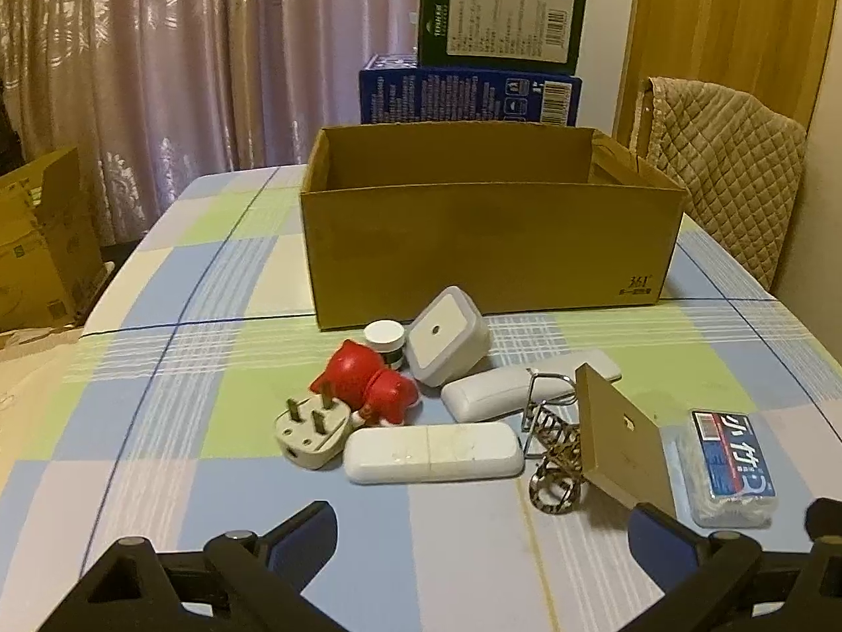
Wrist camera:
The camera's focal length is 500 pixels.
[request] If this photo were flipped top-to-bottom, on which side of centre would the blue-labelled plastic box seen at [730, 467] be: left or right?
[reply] right
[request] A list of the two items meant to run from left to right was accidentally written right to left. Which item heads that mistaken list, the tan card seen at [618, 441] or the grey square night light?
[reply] the tan card
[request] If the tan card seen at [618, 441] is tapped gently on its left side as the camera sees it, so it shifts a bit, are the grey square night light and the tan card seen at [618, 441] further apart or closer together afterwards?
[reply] further apart
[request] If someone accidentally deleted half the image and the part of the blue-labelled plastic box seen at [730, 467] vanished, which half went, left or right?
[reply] right
